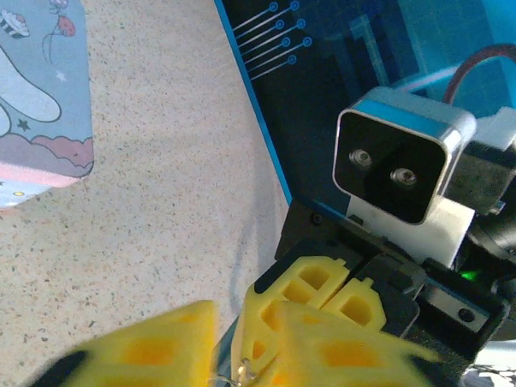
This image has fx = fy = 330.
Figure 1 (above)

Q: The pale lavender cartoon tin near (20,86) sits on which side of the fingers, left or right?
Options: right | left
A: left
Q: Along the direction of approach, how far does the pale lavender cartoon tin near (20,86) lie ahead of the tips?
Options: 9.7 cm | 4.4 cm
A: 9.7 cm
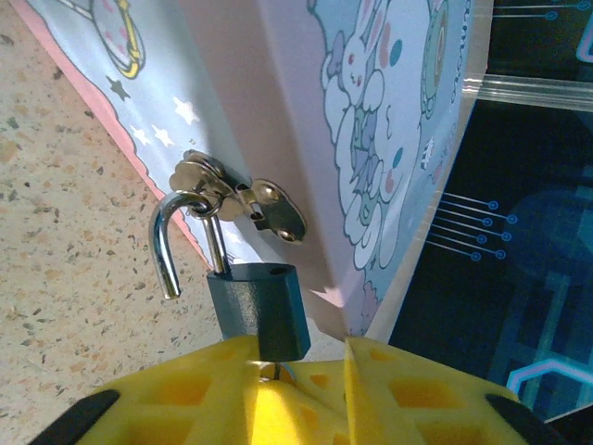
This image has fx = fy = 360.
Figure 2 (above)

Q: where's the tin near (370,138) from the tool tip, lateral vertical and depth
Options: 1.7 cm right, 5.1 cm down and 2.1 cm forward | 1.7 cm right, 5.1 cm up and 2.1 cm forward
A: 1.7 cm right, 5.1 cm up and 2.1 cm forward
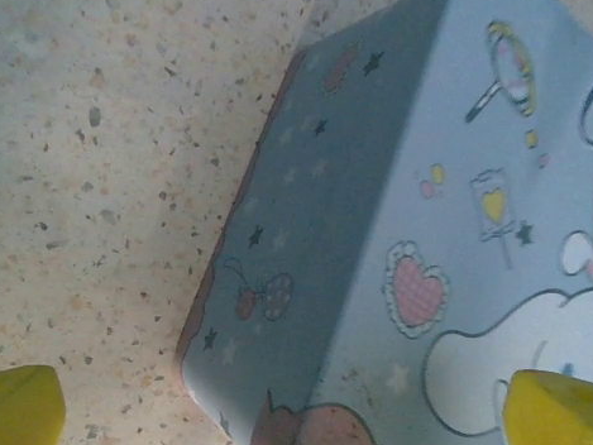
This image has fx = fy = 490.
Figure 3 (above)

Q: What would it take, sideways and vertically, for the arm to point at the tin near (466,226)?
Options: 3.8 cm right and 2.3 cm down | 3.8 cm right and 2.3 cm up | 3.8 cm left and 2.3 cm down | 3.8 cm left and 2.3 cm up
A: 3.8 cm right and 2.3 cm up
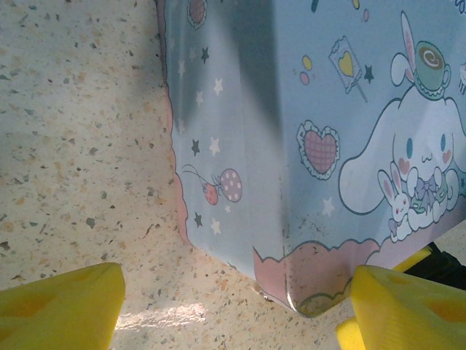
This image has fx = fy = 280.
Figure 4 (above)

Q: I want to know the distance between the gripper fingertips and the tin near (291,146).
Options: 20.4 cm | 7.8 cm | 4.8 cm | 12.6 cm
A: 4.8 cm
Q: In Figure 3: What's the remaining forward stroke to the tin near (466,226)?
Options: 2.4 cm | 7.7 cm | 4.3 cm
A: 2.4 cm
